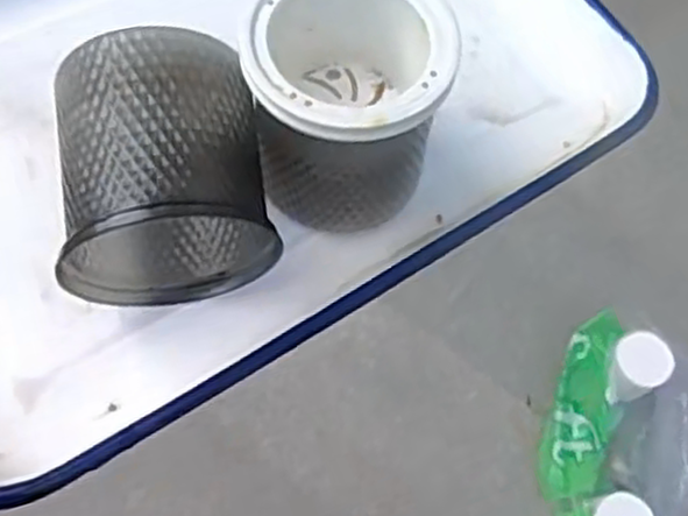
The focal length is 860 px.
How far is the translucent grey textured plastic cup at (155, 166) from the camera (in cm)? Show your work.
Edge pixels: (167, 26), (167, 306)
Real size: about 14.0 cm
Size in the image = 306 - 26 = 280 px
Depth = focal length * real size / size in the image = 860 * 14.0 / 280 = 43.0 cm
